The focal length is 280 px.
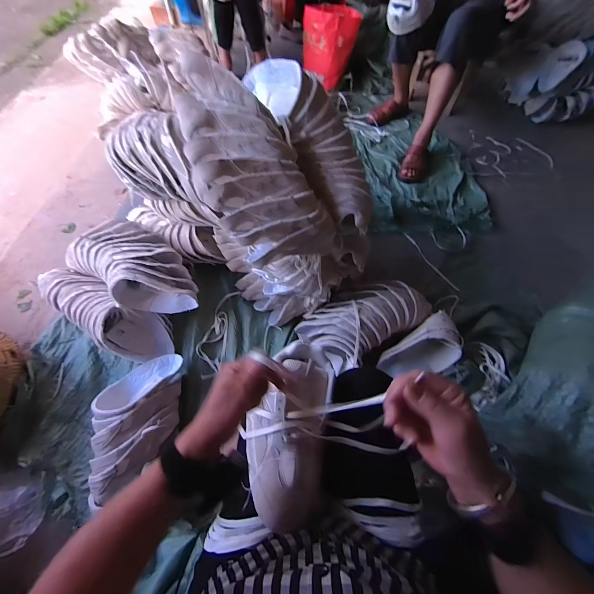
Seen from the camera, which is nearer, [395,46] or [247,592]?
[247,592]

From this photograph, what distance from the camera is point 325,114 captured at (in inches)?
25.88

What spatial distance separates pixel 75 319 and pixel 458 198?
157.4 centimetres

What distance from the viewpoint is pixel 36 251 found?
115.1 centimetres

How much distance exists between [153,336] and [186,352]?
0.115 metres

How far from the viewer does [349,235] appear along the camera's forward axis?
0.794 metres

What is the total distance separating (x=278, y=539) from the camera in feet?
1.233

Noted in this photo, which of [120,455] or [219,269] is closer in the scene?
[120,455]

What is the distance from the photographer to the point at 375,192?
1226 millimetres

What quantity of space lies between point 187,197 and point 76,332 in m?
0.631

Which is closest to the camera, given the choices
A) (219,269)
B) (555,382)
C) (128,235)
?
(555,382)

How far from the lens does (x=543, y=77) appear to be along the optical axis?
1.464 m

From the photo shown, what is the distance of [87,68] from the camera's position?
1322mm

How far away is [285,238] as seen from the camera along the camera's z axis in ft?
2.081

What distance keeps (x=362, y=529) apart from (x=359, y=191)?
0.635 meters

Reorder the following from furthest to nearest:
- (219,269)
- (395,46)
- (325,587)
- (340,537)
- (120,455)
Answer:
(395,46)
(219,269)
(120,455)
(340,537)
(325,587)

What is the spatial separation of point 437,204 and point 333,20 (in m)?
1.195

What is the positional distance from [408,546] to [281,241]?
1.820ft

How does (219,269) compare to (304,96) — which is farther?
(219,269)

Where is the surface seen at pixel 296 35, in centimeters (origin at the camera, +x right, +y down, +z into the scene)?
(-0.2, -196.1, 212.4)

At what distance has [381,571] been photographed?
0.303 m

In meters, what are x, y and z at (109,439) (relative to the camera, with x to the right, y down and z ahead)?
(-0.443, 0.336, 0.670)

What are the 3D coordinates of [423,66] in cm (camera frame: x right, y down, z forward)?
(69.4, -126.0, 155.2)
